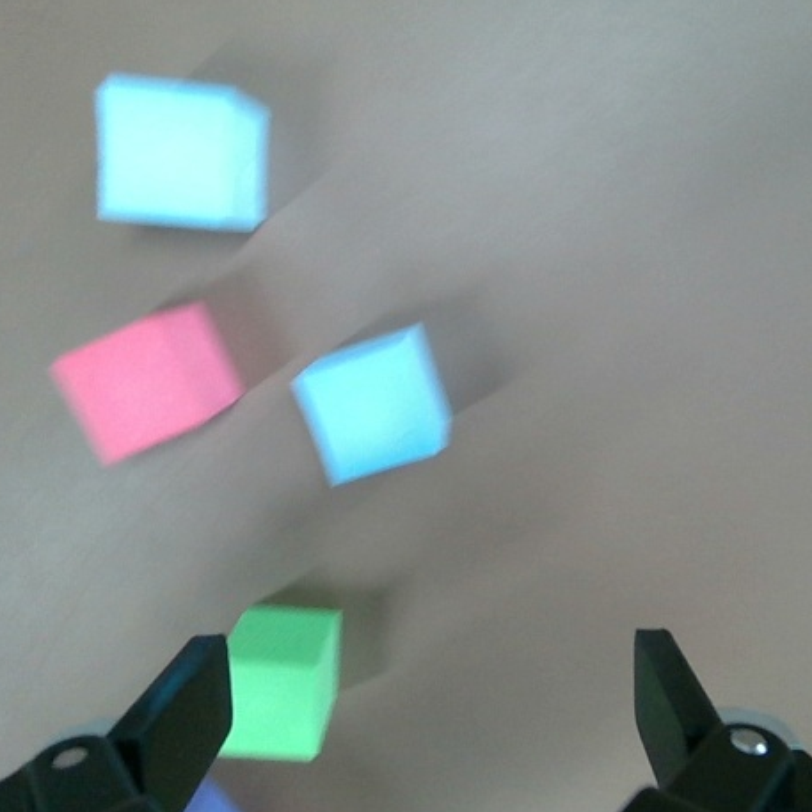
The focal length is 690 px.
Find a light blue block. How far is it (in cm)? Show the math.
Pixel: (183, 143)
Edge pixels: (98, 147), (266, 159)
Span in the image = sqrt((266 - 98)^2 + (159 - 147)^2) = 168 px
Actual span: about 8.5 cm
Distance from the camera = focal length * actual span / span in the image = 690 * 8.5 / 168 = 34.9 cm
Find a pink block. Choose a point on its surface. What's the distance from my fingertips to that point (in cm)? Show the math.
Where the fingertips would meet: pixel (433, 644), depth: about 16.4 cm
Pink block: pixel (151, 381), depth: about 34.9 cm
Ahead = object depth - fingertip depth = 34.9 - 16.4 = 18.5 cm
Right of the fingertips: about -15.6 cm
Down from the fingertips: about -6.6 cm
Distance = sqrt(ahead^2 + right^2 + down^2) = sqrt(18.5^2 + (-15.6)^2 + (-6.6)^2) = 25.1 cm
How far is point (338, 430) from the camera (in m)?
0.36
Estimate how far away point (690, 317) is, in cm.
40.2
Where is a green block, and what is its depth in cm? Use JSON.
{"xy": [283, 647], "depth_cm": 40.7}
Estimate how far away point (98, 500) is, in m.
0.43
